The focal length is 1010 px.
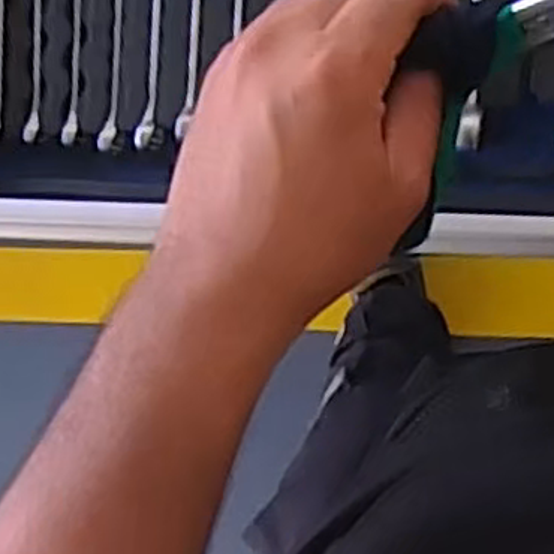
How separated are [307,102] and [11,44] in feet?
1.180

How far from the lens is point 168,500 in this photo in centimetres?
32.1

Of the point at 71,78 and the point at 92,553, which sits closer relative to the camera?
the point at 92,553

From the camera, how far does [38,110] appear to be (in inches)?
23.87

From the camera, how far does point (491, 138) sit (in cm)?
57.4

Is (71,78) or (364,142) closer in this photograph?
(364,142)

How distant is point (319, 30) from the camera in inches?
12.11

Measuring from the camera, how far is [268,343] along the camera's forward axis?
32.5 centimetres

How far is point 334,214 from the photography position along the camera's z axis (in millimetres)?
314

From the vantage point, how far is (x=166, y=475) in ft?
1.043

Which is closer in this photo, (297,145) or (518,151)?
(297,145)

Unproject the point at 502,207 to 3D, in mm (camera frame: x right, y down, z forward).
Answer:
(125, -38, 550)

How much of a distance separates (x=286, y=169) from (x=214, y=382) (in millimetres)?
69

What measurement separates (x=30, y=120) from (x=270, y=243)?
1.110 ft

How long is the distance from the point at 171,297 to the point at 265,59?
0.080 meters

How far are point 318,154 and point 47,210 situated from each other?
332 mm

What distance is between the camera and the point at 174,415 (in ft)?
1.037

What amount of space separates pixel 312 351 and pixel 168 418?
902 mm

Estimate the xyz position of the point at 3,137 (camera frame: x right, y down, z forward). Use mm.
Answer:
(-160, -83, 610)

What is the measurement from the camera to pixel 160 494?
0.319 m

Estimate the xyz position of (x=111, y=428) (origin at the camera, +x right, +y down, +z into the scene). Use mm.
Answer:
(-49, 45, 317)
